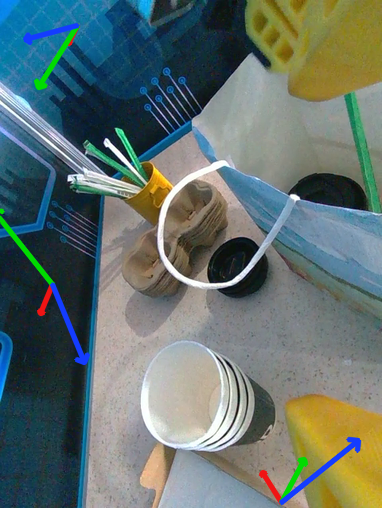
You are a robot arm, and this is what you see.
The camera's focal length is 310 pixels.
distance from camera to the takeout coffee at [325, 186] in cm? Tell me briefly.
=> 33cm from the camera.
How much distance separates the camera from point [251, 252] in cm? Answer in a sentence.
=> Point [251, 252] sits about 46cm away.
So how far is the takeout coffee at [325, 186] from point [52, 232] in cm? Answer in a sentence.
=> It's about 59cm.
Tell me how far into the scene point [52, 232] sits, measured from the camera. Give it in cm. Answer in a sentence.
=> It's roughly 70cm from the lens.
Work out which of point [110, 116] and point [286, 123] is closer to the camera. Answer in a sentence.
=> Point [286, 123] is closest.
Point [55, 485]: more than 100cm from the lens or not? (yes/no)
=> No.
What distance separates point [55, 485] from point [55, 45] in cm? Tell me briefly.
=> Roughly 84cm.
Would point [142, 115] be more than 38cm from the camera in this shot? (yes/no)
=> Yes.
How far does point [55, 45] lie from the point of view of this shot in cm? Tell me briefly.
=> 67cm or so.
